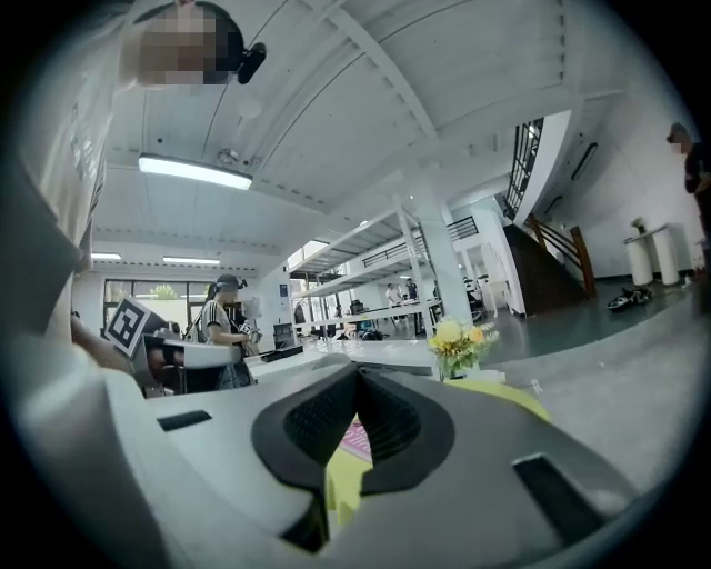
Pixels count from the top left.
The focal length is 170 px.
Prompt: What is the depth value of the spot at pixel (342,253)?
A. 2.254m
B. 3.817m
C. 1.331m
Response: A

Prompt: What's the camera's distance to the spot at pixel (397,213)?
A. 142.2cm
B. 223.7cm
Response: A

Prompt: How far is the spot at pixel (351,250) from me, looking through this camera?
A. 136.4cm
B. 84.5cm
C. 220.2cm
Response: C

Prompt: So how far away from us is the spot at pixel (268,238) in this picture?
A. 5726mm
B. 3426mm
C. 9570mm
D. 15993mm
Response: B

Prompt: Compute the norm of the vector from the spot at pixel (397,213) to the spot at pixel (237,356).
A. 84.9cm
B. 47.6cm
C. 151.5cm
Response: C

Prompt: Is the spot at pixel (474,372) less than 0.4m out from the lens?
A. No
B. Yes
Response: A

